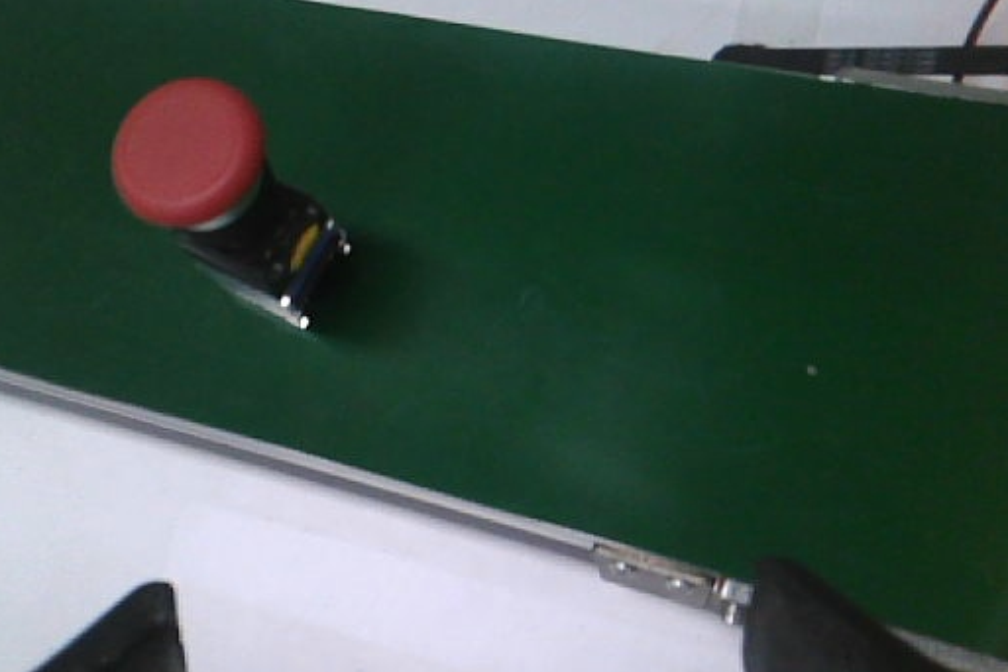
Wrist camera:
Width of the red button seen at column 189, row 148 please. A rough figure will do. Answer in a sentence. Answer: Side to side, the width of the red button seen at column 189, row 148 is about 4 centimetres.
distance from camera to the red button seen at column 189, row 148? A rough figure will do. Answer in a sentence. Answer: From the viewpoint of this photo, the red button seen at column 189, row 148 is 23 centimetres away.
